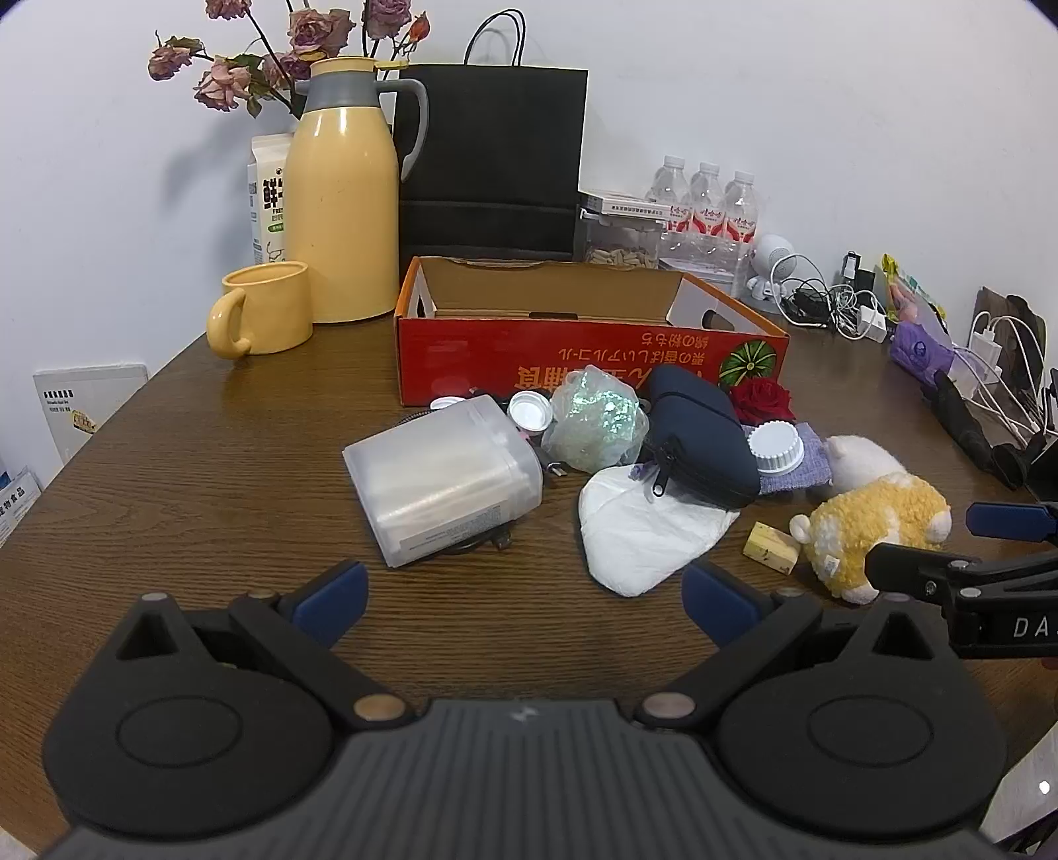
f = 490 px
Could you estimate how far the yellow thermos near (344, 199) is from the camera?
Approximately 0.452 m.
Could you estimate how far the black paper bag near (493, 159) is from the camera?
Approximately 0.572 m.
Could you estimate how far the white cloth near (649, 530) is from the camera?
Approximately 0.248 m.
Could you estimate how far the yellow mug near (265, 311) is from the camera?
Approximately 0.420 m.
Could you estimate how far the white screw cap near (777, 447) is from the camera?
Approximately 0.292 m.
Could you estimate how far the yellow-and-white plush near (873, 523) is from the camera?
Approximately 0.201 m.
